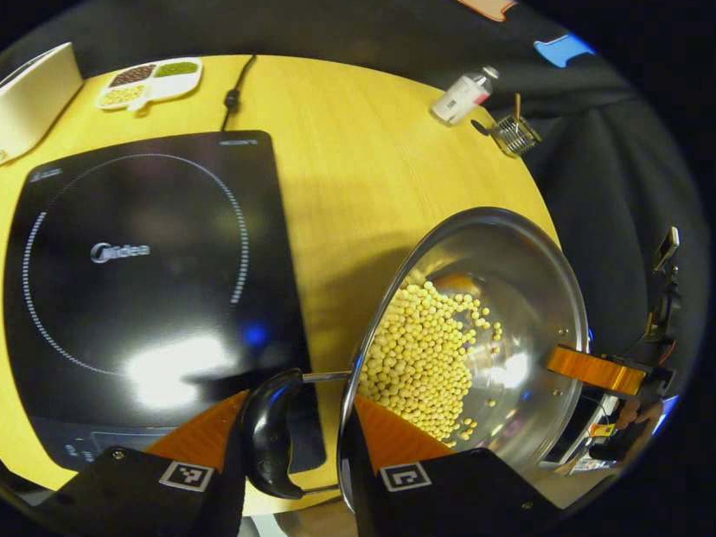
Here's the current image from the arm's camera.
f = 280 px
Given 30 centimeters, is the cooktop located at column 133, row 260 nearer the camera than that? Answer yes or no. yes
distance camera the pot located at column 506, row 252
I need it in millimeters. Around 216 millimeters.
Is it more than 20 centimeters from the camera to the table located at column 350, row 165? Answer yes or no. yes
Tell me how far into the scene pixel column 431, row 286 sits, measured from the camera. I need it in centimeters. Roughly 22.9 centimeters.
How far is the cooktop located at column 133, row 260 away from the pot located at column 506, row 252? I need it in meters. About 0.302 meters apart.
